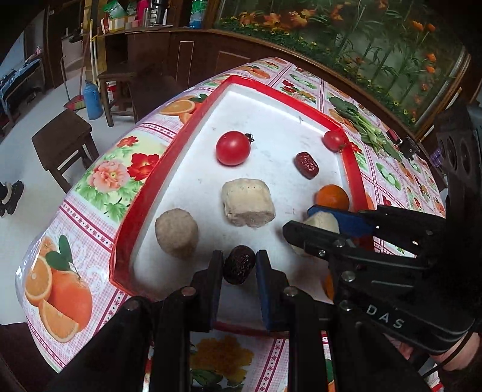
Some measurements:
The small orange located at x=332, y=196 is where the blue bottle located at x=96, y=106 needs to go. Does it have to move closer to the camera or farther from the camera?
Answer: closer
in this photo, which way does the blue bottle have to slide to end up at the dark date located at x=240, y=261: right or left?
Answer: right
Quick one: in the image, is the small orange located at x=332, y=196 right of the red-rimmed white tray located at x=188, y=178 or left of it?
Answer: right
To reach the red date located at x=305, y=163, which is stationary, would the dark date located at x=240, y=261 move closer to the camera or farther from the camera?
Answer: farther
